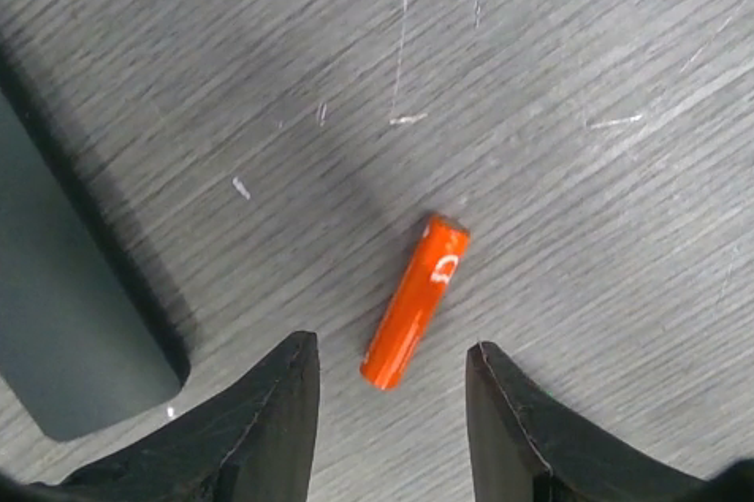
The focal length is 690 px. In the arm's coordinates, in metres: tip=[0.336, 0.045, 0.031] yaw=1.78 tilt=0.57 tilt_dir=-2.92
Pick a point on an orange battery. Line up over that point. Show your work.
Orange battery: at (441, 249)
Spot straight below the gripper: (391, 335)
Error right in the picture ≈ 0.012 m
Error up in the picture ≈ 0.021 m
Picture right, in the arm's axes = (cos(yaw), sin(yaw)) = (cos(1.78), sin(1.78)) = (-0.208, 0.978)
Picture up, in the arm's axes = (-sin(yaw), cos(yaw)) = (-0.978, -0.208)
Move = error right · picture right + error up · picture up = 0.012 · (-0.208, 0.978) + 0.021 · (-0.978, -0.208) = (-0.023, 0.007) m
New position = tip + move = (0.336, 0.045) + (-0.023, 0.007) = (0.313, 0.052) m
Distance to move = √((-0.023)² + 0.007²) = 0.024 m
Already lined up (within 0.02 m)? 0.024 ≥ 0.02, so no
